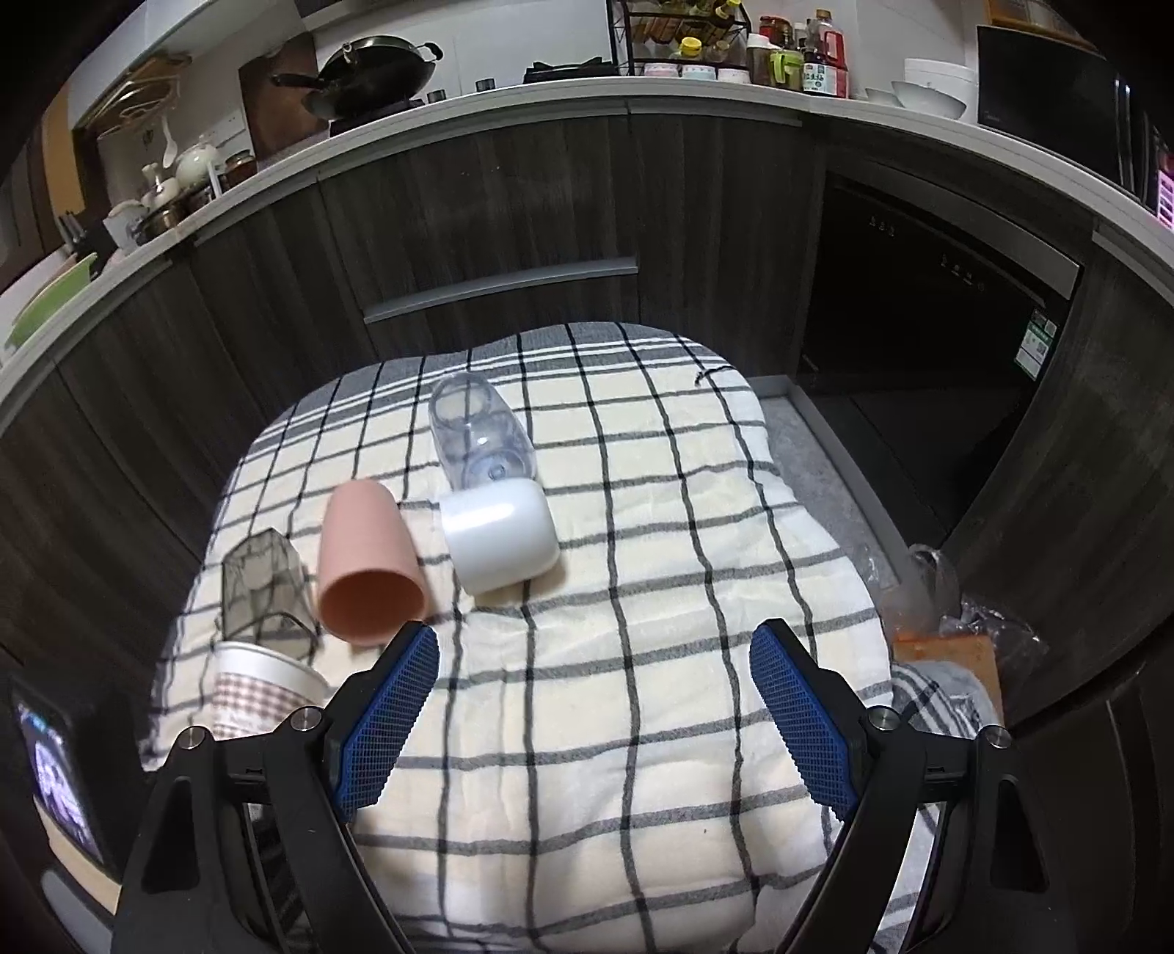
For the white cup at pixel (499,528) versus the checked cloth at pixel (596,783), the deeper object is the white cup.
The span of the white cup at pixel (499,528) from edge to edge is 6.4 cm.
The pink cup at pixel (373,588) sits 28.2 cm from the camera.
